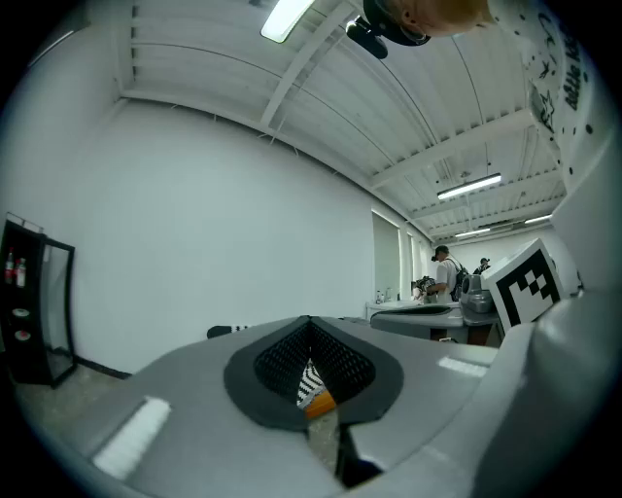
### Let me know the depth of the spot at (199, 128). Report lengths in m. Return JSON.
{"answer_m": 1.07}

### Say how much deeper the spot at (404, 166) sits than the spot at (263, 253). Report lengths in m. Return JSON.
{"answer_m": 0.52}

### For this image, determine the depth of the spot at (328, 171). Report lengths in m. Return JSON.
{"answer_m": 2.07}

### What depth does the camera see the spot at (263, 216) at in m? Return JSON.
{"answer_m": 1.38}

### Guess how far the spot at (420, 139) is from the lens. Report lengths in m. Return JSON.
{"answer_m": 1.42}

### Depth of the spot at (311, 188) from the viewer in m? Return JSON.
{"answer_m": 1.81}

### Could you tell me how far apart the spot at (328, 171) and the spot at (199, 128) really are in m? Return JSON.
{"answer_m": 1.75}

